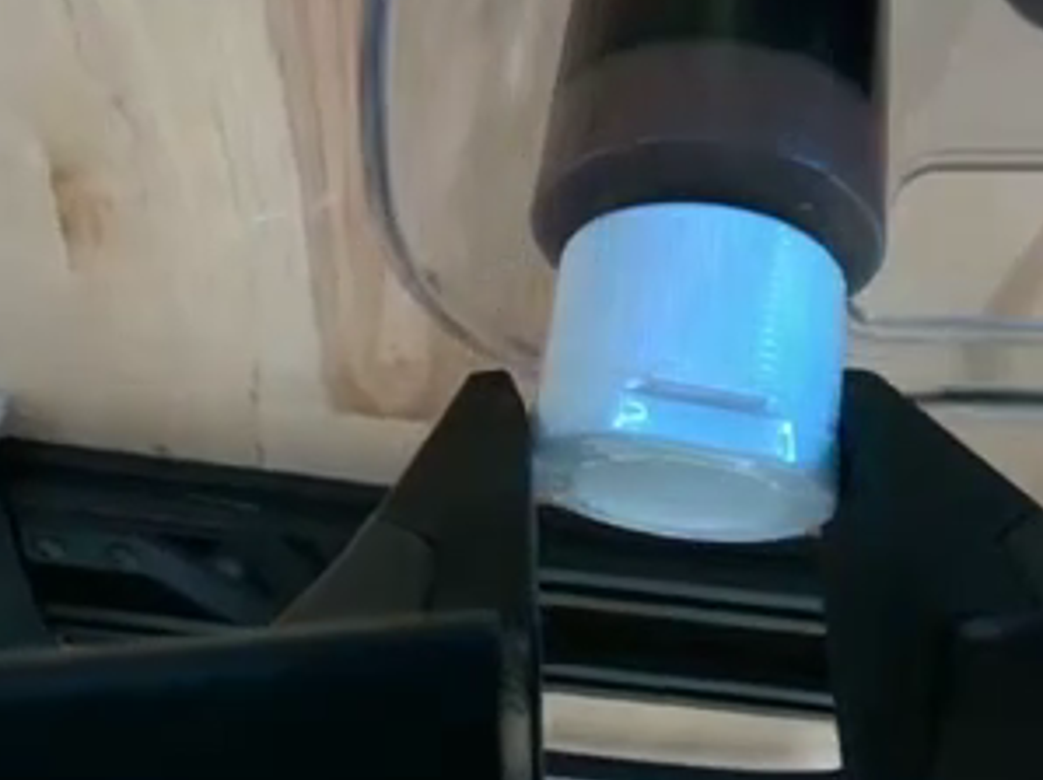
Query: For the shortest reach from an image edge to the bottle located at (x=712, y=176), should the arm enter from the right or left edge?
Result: right
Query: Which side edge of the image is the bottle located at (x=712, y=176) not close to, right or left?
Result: left
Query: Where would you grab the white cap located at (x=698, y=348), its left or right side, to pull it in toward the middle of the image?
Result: left
